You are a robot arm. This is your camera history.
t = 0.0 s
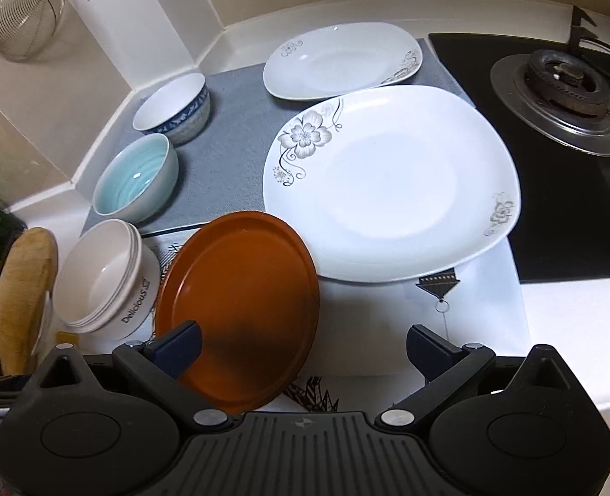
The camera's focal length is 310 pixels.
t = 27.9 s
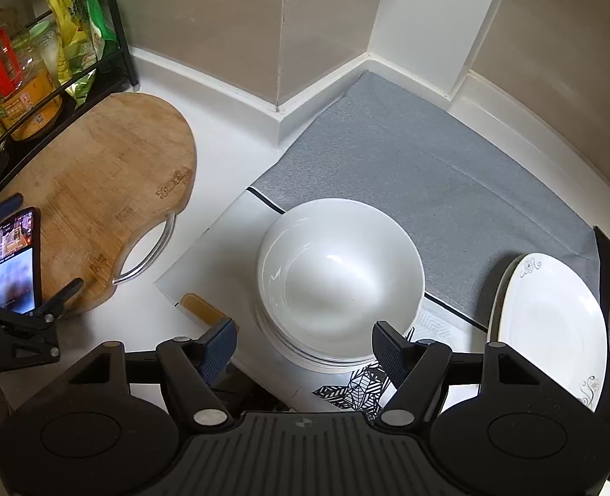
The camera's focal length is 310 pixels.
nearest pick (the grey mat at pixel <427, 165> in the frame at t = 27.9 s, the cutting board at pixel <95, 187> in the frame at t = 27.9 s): the cutting board
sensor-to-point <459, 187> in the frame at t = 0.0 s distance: 242 mm
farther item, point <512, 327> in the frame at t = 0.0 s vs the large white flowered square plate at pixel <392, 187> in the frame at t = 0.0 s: the large white flowered square plate at pixel <392, 187> in the frame at t = 0.0 s
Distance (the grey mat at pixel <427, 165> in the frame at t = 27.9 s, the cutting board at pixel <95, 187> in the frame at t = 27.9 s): 422 mm
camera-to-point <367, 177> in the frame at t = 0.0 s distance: 275 mm
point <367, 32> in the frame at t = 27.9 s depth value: 392 mm
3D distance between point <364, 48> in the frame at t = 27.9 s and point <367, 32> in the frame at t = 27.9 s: 32 mm
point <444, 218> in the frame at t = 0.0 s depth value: 236 mm
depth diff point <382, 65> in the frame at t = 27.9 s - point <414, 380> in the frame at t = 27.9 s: 360 mm
